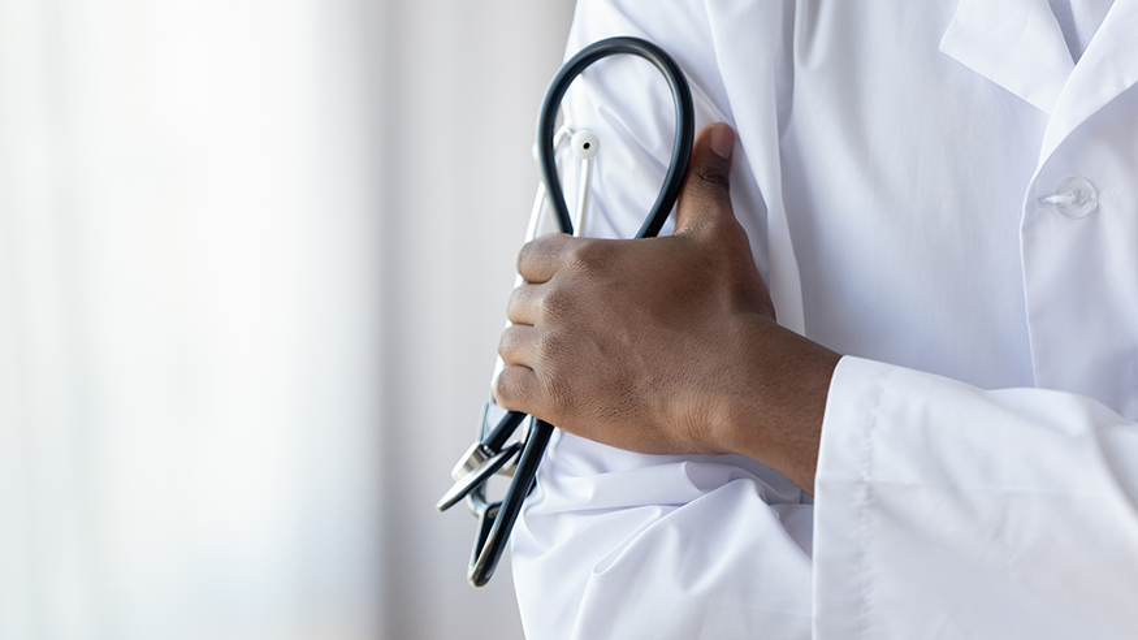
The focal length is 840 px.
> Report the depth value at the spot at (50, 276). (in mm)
457 millimetres
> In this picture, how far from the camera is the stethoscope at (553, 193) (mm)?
393 millimetres
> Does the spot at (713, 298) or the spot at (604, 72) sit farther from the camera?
the spot at (604, 72)
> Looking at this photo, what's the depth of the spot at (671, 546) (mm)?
324 millimetres
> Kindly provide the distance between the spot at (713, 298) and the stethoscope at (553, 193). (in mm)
100 millimetres
